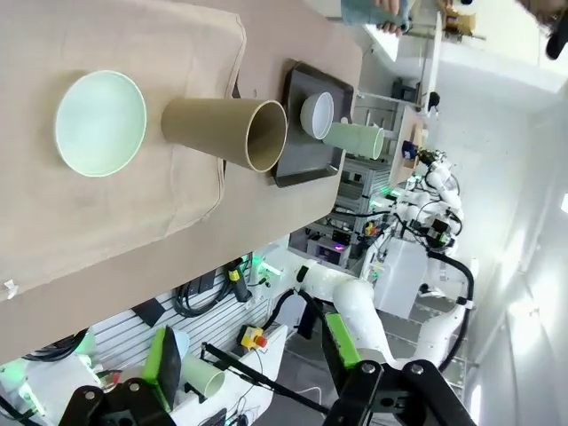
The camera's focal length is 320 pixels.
Of the spot at (x=414, y=248) and the spot at (x=288, y=139), the one with the larger depth is the spot at (x=414, y=248).
distance from the spot at (x=177, y=135) to the spot at (x=473, y=12) is roughly 449.5 cm
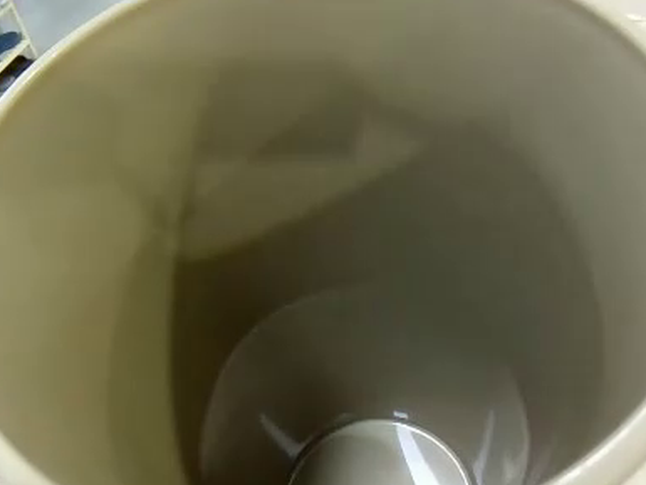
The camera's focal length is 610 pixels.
Of the spot at (x=445, y=41) and the spot at (x=411, y=178), the one with the larger depth is the spot at (x=411, y=178).
distance from the spot at (x=415, y=138) to the spot at (x=445, y=41) is roughly 2.3 cm
